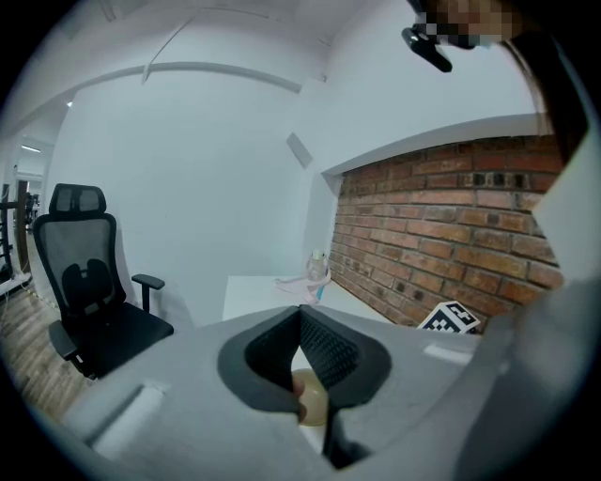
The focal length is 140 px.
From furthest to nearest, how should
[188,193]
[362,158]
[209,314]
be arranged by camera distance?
[209,314] > [188,193] > [362,158]

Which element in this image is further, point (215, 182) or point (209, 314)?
point (209, 314)

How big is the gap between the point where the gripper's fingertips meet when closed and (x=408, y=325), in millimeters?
565

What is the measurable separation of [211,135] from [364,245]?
43.02 inches

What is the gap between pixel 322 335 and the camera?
7.5 centimetres

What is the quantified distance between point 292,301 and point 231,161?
2.793 feet

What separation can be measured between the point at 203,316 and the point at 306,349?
43.67 inches

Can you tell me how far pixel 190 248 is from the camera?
0.736m

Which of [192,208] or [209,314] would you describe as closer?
[192,208]

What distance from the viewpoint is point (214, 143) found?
0.695 metres

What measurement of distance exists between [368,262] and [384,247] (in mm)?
112

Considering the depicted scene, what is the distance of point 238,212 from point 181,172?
1.441ft

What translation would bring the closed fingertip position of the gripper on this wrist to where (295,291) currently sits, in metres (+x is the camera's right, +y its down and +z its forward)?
(-0.031, 0.210, 0.549)

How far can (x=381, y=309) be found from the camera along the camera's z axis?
0.525 meters

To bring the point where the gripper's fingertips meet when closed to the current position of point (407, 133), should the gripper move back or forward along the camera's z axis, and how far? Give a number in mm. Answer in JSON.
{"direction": "forward", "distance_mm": 223}

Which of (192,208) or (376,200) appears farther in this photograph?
(192,208)

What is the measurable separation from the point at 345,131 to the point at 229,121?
71.0 cm

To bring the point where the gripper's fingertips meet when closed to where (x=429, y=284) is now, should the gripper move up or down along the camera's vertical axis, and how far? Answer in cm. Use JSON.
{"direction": "down", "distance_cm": 10.7}

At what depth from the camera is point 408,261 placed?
18.08 inches

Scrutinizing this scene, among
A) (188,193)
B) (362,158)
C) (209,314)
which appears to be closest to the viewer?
(362,158)

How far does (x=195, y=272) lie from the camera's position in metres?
0.765

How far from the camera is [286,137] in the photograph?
83.3cm

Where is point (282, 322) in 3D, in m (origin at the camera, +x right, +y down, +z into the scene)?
(-0.011, 0.054, 0.081)

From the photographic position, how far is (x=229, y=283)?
0.627 meters

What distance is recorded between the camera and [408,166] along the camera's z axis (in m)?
0.466

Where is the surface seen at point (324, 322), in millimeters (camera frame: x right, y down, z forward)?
(15, 52, 79)

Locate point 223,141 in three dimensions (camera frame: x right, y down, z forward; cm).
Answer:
(-47.4, -59.1, 71.1)
